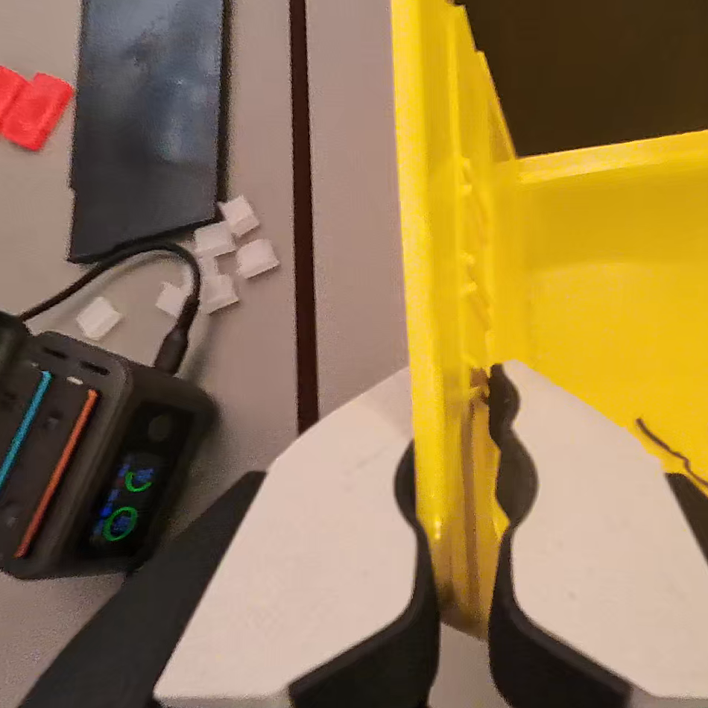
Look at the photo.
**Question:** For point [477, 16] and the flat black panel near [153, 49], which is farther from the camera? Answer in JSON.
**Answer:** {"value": "flat black panel near [153, 49]"}

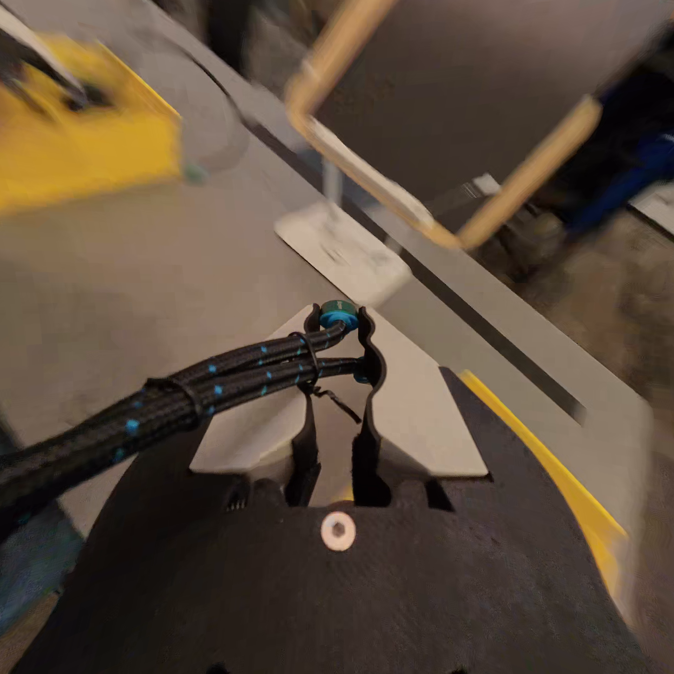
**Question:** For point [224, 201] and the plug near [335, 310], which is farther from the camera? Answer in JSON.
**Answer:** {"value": "point [224, 201]"}

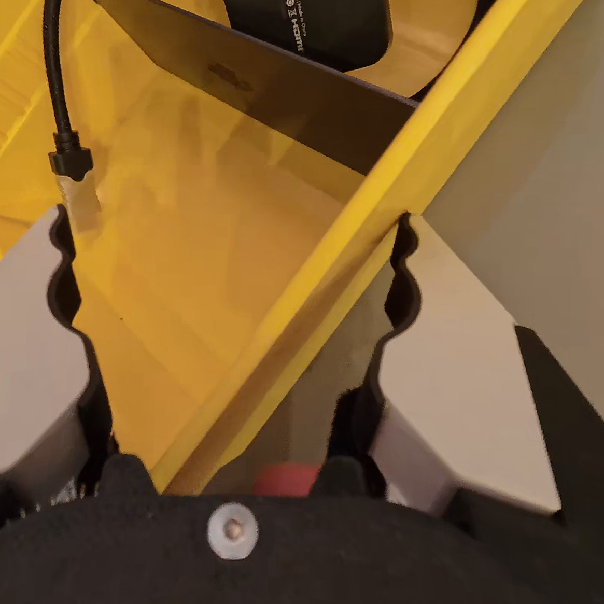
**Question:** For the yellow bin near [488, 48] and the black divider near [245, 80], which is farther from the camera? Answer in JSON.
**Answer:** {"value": "black divider"}

